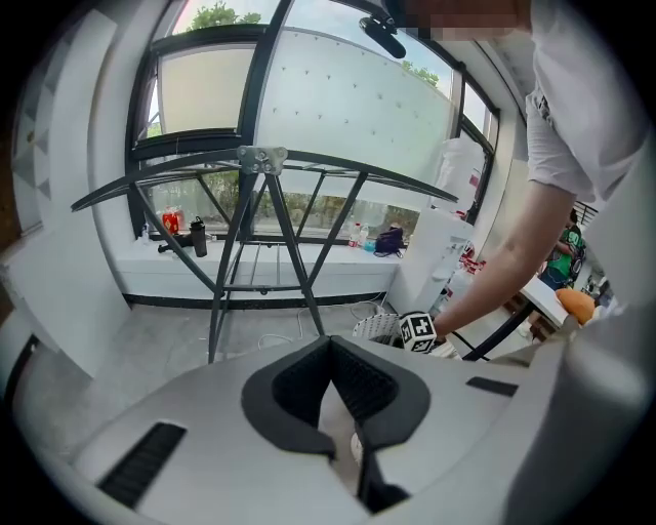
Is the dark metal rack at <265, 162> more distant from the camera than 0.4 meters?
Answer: no
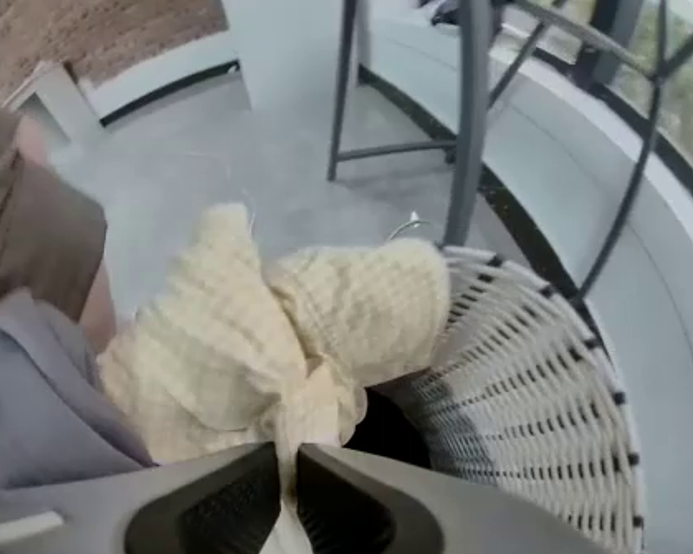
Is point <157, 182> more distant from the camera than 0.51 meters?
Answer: yes
